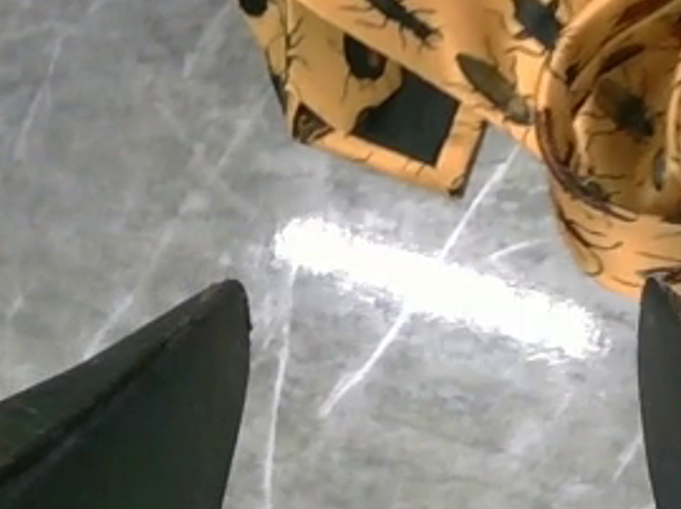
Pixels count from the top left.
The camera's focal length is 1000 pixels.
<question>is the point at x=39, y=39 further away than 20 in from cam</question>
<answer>no</answer>
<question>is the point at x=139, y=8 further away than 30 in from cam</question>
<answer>no</answer>
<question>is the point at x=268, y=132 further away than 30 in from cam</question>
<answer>no</answer>
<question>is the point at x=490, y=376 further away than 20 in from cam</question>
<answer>no</answer>
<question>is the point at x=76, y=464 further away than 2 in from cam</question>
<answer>yes</answer>
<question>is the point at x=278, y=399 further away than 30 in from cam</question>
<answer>no</answer>
